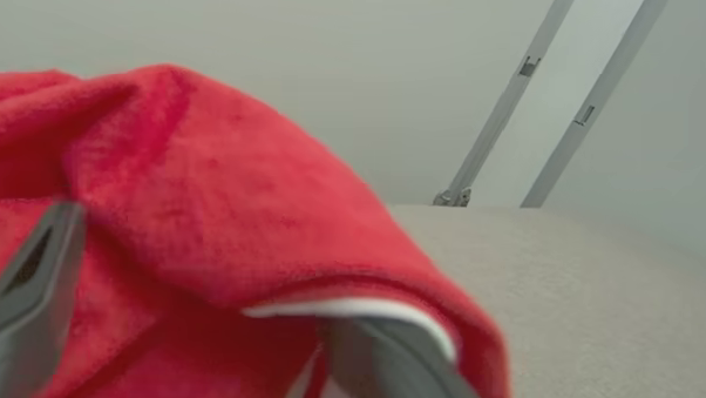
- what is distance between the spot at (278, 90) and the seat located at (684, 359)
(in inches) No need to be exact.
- ~21 in
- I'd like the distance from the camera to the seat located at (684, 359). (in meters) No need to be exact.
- ~0.44 m
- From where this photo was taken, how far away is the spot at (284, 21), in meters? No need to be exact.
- ~0.74 m
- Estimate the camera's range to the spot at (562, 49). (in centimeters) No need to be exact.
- ~111 cm
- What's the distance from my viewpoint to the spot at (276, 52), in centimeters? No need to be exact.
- ~75 cm
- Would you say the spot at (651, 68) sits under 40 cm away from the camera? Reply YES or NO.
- NO
